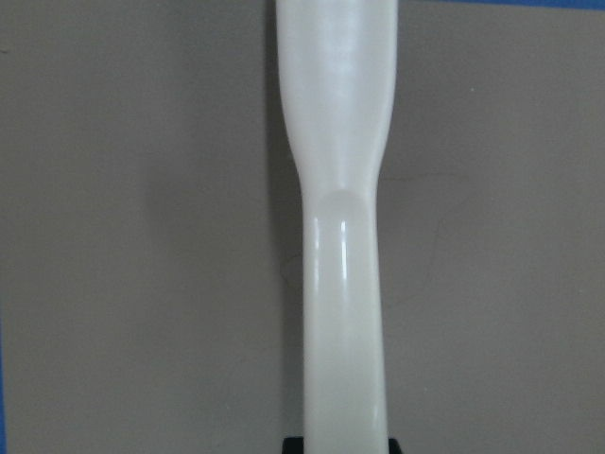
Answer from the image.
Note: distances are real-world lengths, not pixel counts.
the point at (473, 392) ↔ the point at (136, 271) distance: 196 mm
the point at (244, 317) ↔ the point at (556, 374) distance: 176 mm
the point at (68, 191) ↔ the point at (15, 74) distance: 64 mm
